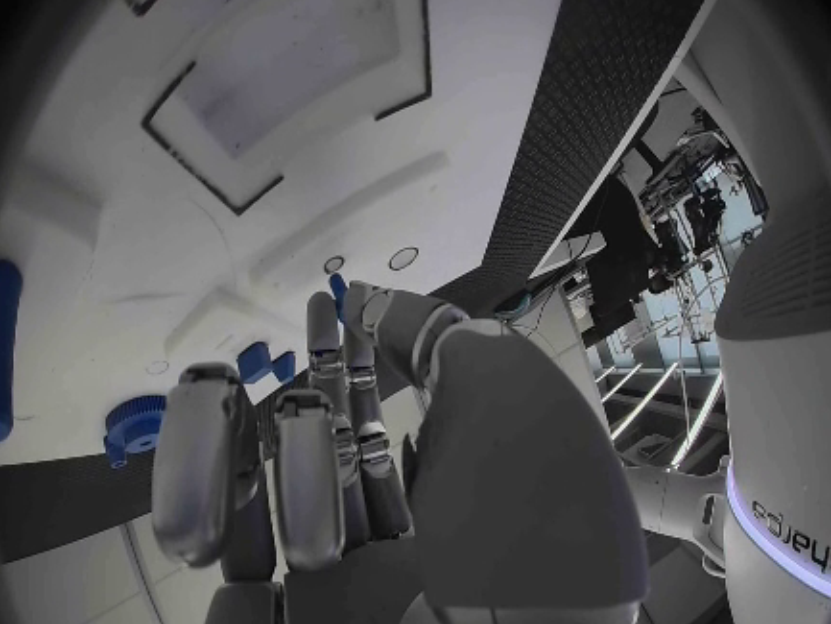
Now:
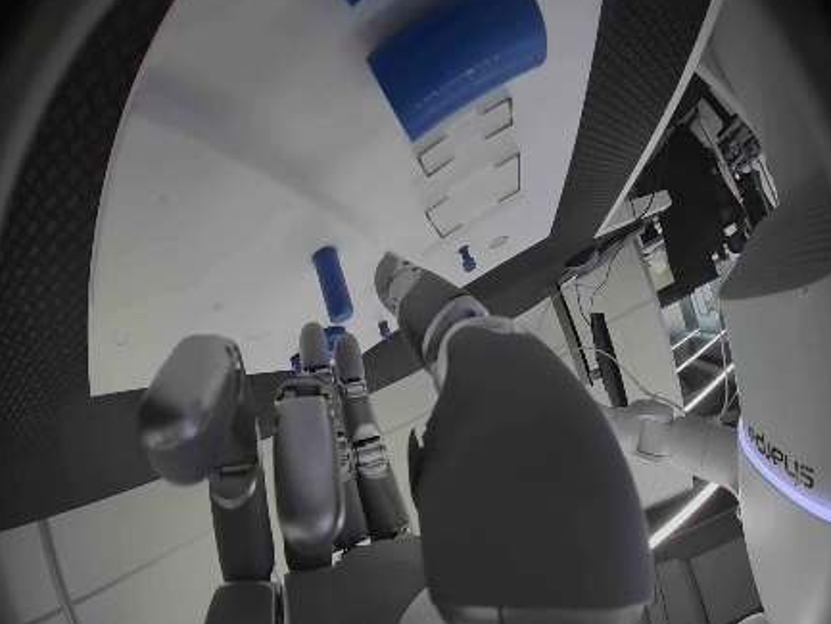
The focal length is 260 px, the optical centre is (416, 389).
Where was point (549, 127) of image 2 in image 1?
[500, 133]
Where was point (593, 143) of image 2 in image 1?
[544, 169]
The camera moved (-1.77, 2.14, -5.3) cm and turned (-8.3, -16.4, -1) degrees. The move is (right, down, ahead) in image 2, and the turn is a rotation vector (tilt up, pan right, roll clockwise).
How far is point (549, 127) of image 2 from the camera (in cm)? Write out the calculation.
Match in image 1: (500, 133)
Lens distortion: too large to triangulate
Depth ≈ 12.6 cm
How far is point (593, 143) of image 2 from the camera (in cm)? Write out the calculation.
Match in image 1: (544, 169)
Lens distortion: too large to triangulate
Depth ≈ 15.3 cm
